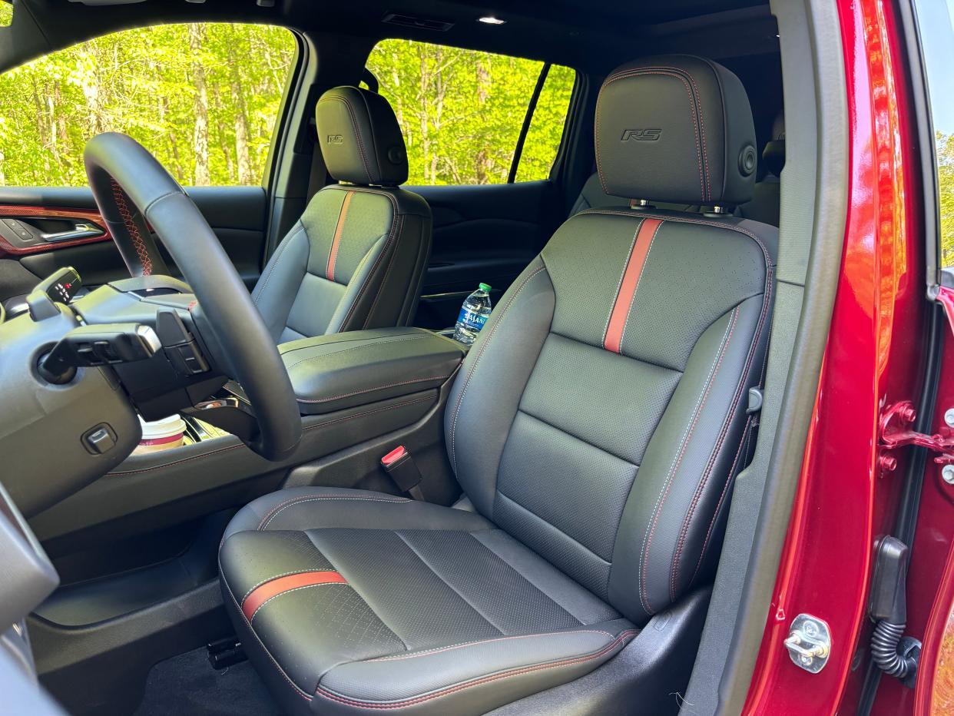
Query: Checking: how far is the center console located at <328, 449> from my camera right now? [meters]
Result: I'd estimate 2.131 meters.
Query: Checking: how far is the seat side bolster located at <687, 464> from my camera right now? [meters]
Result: I'd estimate 1.729 meters.
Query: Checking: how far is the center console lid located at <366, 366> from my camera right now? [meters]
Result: I'd estimate 2.184 meters.
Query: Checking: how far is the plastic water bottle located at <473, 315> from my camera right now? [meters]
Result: I'd estimate 3.040 meters.
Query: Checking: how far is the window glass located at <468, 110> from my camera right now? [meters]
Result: I'd estimate 3.826 meters.
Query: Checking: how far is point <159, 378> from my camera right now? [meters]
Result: I'd estimate 1.530 meters.
